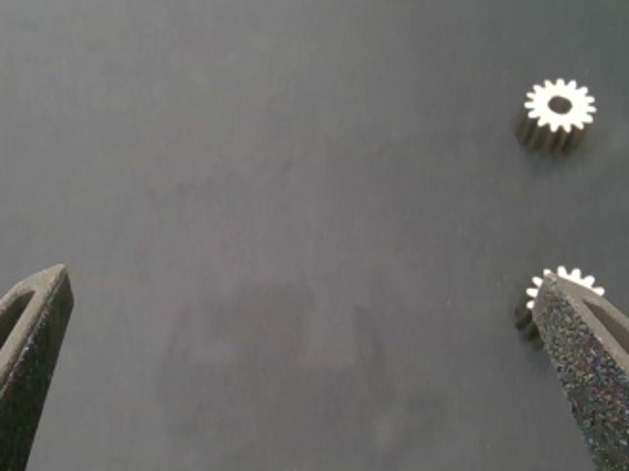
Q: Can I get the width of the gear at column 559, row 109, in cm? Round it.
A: 4 cm or so.
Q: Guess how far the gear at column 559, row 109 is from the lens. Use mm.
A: 392 mm or so.
